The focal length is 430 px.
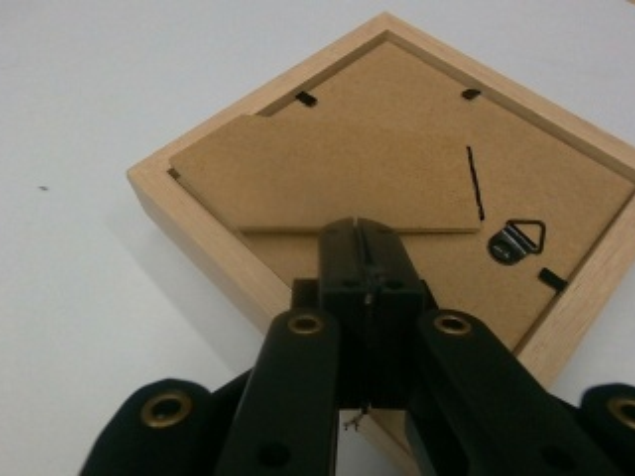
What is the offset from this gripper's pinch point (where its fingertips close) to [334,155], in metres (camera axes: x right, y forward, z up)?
(-0.003, 0.002, 0.028)

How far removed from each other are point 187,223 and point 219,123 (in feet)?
0.14

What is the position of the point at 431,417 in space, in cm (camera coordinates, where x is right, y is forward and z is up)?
(1.8, 7.0, -2.9)

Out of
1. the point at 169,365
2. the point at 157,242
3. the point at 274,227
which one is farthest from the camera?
the point at 157,242

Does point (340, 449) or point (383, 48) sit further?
point (383, 48)

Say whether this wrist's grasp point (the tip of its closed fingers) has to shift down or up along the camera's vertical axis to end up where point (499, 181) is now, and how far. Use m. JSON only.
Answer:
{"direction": "up", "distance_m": 0.023}

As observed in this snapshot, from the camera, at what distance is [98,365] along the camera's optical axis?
0.411 feet

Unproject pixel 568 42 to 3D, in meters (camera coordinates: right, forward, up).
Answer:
(0.126, 0.217, 0.098)

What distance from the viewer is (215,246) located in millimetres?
99

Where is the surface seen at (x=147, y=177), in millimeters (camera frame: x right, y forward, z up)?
(-44, 111, 16)

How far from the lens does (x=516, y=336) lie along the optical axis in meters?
0.10

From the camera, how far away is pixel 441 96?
0.495ft

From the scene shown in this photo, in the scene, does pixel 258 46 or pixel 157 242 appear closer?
pixel 157 242

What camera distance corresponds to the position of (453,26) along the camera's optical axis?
0.725 feet

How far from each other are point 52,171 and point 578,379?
19.4cm

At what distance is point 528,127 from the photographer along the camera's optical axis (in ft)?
0.47

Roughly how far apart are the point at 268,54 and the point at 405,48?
71mm

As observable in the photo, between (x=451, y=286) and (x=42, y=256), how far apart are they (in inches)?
5.17

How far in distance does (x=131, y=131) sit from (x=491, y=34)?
180 millimetres

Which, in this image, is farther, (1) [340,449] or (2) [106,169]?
(2) [106,169]

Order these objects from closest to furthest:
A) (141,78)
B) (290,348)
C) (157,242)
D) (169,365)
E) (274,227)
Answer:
(290,348), (274,227), (169,365), (157,242), (141,78)

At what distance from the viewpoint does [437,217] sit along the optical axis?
0.11 metres

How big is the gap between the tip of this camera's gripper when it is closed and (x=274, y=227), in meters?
0.02

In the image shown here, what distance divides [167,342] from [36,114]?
0.398ft

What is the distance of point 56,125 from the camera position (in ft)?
0.57

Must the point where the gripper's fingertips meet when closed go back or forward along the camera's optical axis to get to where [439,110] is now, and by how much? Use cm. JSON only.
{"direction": "forward", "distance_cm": 3.3}

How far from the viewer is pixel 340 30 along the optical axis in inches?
8.48
